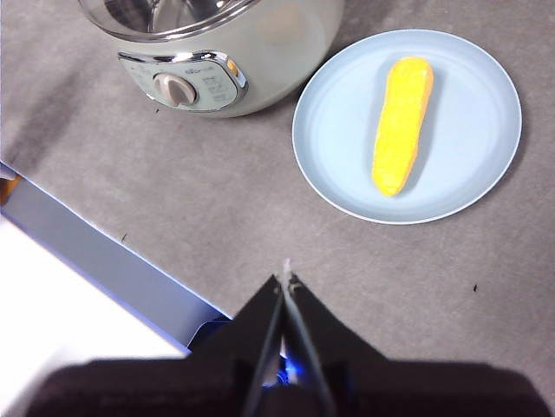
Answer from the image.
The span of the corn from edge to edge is 3.7 centimeters.
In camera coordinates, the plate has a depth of 35.9 centimeters.
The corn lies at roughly 34.3 centimeters from the camera.
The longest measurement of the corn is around 13.1 centimeters.
